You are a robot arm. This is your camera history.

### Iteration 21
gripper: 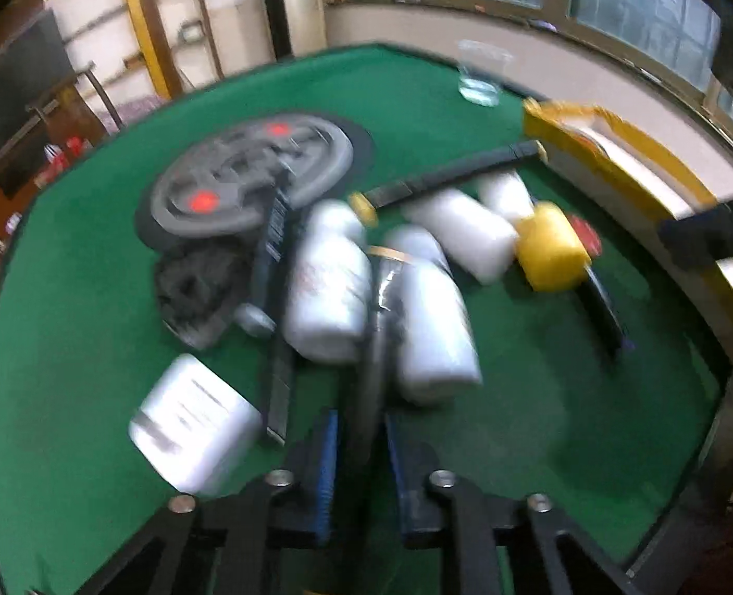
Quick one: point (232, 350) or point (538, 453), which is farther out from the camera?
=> point (232, 350)

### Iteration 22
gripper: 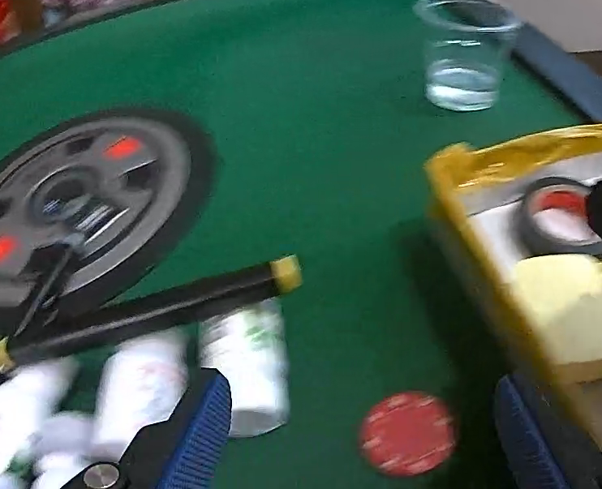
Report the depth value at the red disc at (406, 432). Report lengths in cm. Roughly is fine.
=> 20 centimeters
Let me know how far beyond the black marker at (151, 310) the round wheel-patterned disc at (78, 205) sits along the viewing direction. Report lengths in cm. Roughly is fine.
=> 12 centimeters
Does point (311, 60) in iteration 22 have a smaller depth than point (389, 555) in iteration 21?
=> no
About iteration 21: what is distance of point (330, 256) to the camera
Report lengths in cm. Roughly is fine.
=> 14 centimeters

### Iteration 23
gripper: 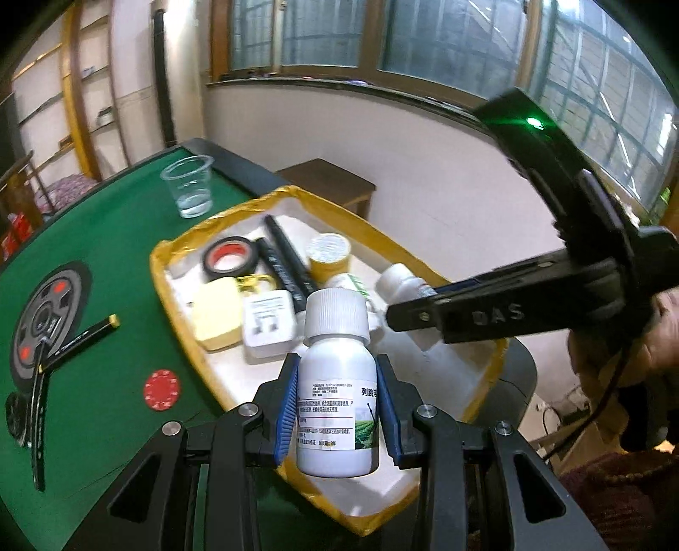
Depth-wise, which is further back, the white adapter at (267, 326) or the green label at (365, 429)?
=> the white adapter
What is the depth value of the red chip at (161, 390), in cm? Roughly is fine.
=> 18 centimeters
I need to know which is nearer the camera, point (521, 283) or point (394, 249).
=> point (521, 283)

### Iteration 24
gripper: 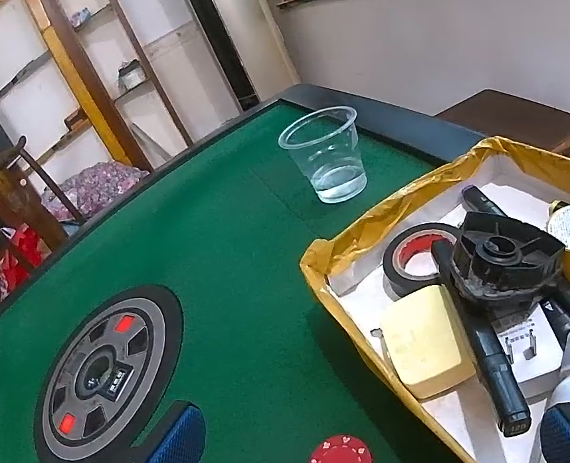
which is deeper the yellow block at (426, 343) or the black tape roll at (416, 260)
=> the black tape roll
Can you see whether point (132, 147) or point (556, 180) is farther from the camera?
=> point (132, 147)
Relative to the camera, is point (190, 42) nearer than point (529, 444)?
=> no
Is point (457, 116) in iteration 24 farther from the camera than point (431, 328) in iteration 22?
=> yes
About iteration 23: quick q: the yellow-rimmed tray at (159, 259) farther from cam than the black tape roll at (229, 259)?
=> no
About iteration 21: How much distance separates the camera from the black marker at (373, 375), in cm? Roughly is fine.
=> 11 centimeters
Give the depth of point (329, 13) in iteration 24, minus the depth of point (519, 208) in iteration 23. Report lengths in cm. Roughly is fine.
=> 98 centimeters
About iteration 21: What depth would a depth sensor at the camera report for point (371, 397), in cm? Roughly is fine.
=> 11 centimeters
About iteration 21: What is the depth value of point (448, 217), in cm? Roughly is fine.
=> 16 centimeters
